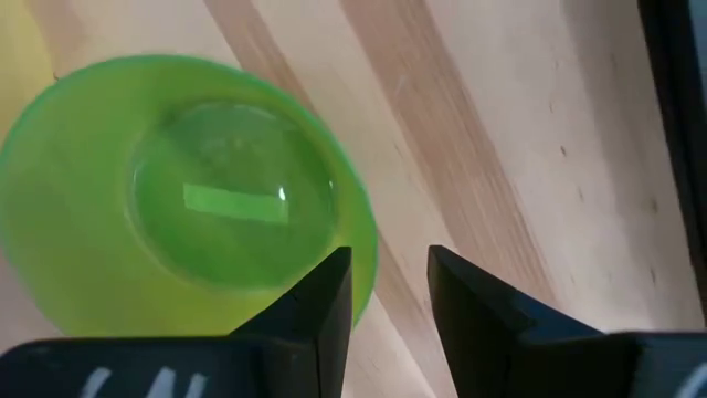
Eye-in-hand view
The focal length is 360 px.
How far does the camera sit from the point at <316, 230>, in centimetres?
16.3 centimetres
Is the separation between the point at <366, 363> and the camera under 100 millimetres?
no
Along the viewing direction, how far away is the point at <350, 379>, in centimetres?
19.9 centimetres
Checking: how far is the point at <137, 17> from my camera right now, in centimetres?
13.2 centimetres
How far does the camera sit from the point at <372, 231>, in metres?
0.161 metres
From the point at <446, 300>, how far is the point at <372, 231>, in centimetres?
7.6 centimetres
